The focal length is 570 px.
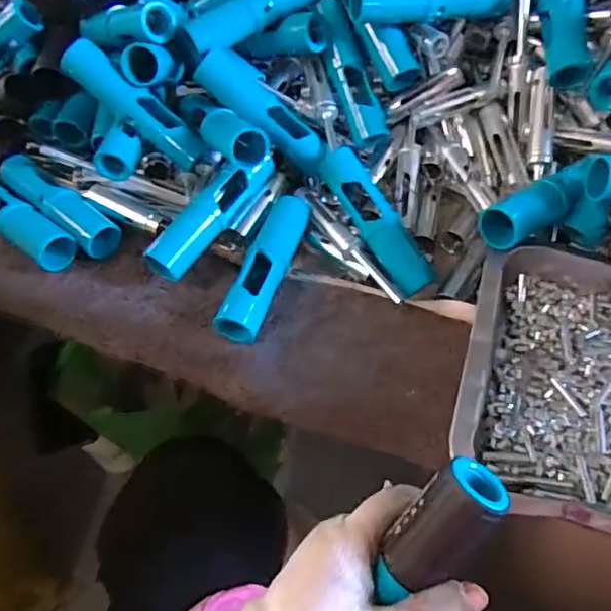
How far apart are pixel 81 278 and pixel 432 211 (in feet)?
0.92

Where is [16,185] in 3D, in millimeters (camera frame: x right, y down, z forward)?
(-230, -96, 450)

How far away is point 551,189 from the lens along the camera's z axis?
1.225ft

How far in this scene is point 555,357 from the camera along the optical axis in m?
0.37

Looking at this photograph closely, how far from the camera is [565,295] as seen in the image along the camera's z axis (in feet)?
1.26

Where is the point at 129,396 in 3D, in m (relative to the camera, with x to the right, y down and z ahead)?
(-0.243, 0.125, 0.791)

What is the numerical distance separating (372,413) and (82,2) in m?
0.42

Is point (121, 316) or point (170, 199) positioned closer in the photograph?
point (121, 316)

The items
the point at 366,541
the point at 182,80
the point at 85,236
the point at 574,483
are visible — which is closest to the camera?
the point at 366,541

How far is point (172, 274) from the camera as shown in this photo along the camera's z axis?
398 mm

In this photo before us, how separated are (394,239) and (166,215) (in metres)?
0.18

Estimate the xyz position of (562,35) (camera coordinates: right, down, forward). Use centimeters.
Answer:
(18.5, -19.4, 40.0)

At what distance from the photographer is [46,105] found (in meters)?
0.49

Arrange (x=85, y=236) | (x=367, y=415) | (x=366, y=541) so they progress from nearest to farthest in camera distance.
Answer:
1. (x=366, y=541)
2. (x=367, y=415)
3. (x=85, y=236)

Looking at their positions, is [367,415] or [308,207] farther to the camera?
[308,207]

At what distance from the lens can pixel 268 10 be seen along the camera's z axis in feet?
1.42

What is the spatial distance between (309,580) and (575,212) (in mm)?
289

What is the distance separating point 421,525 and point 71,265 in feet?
1.03

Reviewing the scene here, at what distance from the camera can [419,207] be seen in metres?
0.46

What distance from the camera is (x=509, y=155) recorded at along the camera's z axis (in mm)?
430

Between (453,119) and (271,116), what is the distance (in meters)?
0.15

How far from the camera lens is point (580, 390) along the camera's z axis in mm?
353

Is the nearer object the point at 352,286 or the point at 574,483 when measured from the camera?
the point at 574,483
